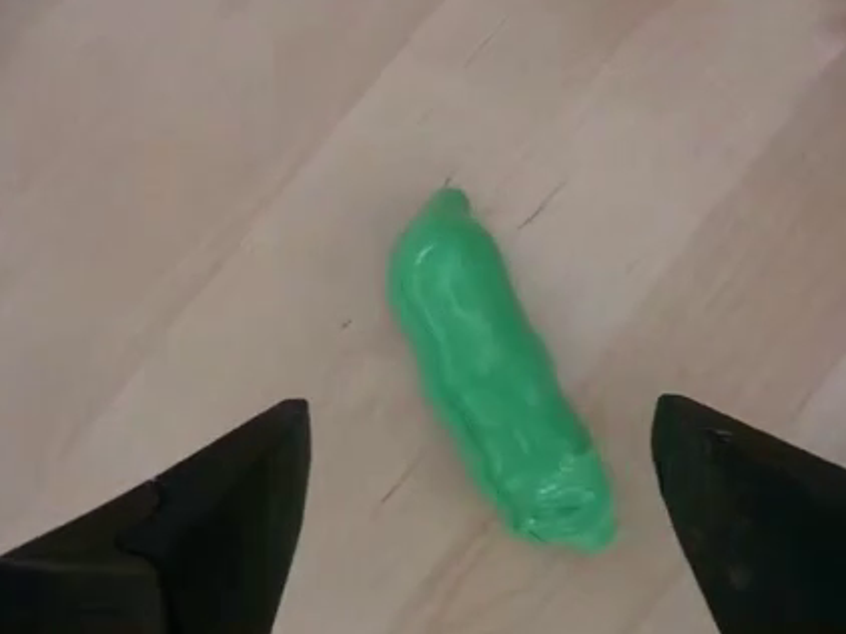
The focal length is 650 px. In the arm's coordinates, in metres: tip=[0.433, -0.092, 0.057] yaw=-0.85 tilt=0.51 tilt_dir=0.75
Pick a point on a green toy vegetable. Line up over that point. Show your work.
Green toy vegetable: pixel (492, 390)
Going straight down, the gripper lands at: (455, 427)
Error right in the picture: about 0.007 m
Error up in the picture: about 0.008 m
Picture right, in the arm's axes = (cos(yaw), sin(yaw)) = (cos(-0.85), sin(-0.85)) = (0.660, -0.751)
Picture up, in the arm's axes = (-sin(yaw), cos(yaw)) = (0.751, 0.660)
Move = error right * picture right + error up * picture up = 0.007 * (0.660, -0.751) + 0.008 * (0.751, 0.660) = (0.011, 0.000) m
Target = tip + move = (0.433, -0.092) + (0.011, 0.000) = (0.444, -0.092) m
Length of the move = sqrt(0.011^2 + 0.000^2) = 0.011 m
Lined up already (within 0.02 m)? 0.011 < 0.02, so yes
